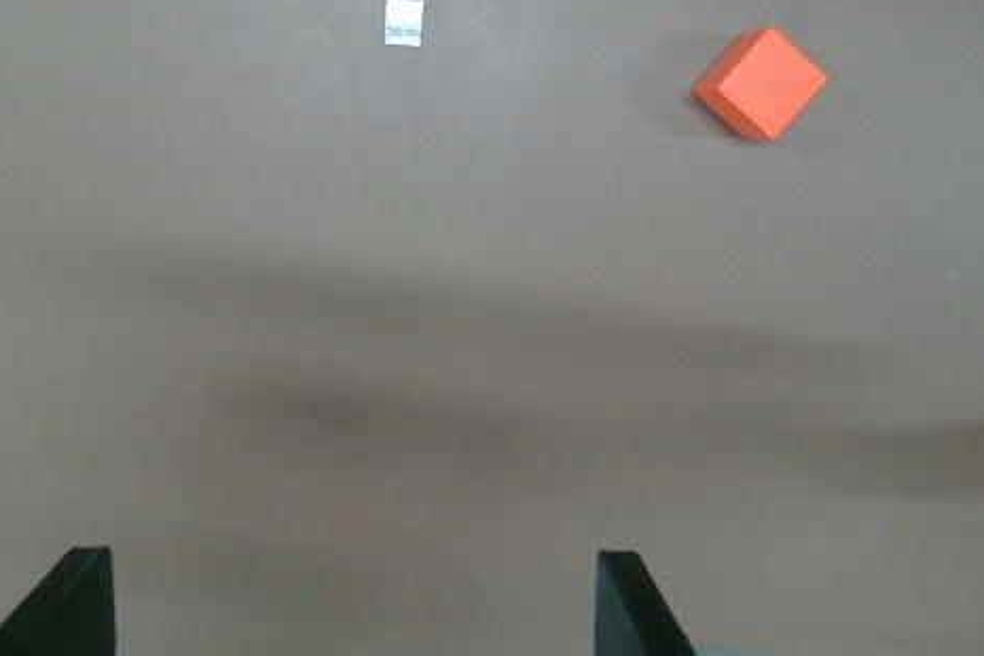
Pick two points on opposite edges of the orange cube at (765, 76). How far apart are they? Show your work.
Real size ~ 6.0 cm
Edge pixels: (726, 122), (794, 45)
Size in pixels = sqrt((794 - 726)**2 + (122 - 45)**2) = 103 px
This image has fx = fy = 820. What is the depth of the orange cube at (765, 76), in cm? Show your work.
Depth = focal length * real size / size in pixels = 820 * 6.0 / 103 = 47.8 cm
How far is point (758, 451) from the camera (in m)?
0.584
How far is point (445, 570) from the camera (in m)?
0.601
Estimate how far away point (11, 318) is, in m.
0.573
